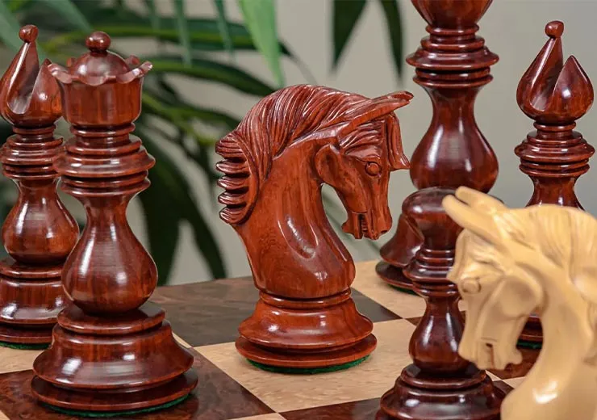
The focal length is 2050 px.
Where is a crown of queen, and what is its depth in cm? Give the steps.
Location: (101, 86)
Edges: (50, 72), (140, 94)
Size in the image = sqrt((140 - 50)**2 + (94 - 72)**2) = 93 px
Physical size ~ 2.5 cm
Distance from the camera = focal length * physical size / size in the image = 2050 * 2.5 / 93 = 55.1 cm
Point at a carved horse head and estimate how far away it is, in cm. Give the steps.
Location: (324, 148)
Edges: (218, 153), (402, 151)
Size in the image = sqrt((402 - 218)**2 + (153 - 151)**2) = 184 px
Physical size ~ 5.2 cm
Distance from the camera = focal length * physical size / size in the image = 2050 * 5.2 / 184 = 57.9 cm
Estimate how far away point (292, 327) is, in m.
0.593
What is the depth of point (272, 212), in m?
0.588
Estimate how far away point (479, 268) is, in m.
0.480
